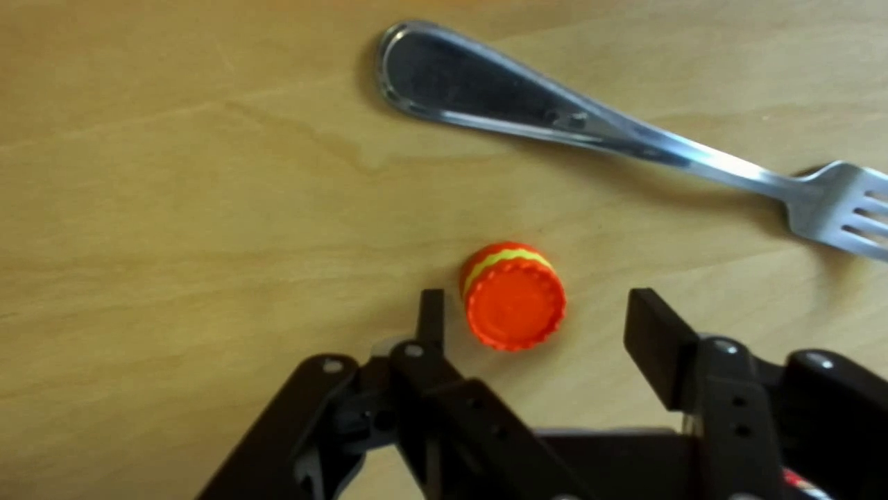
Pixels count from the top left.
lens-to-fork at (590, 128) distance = 0.148 m
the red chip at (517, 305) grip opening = 0.031 m
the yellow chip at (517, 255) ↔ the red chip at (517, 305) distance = 0.016 m
